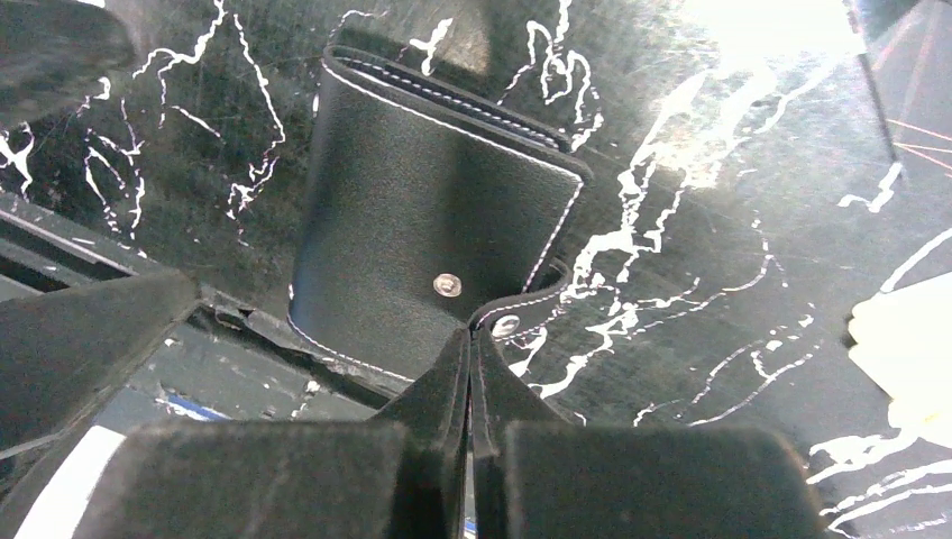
Measured side to side, is the black card holder near (447, 180) larger than 0.2 metres? (Y/N)
=> N
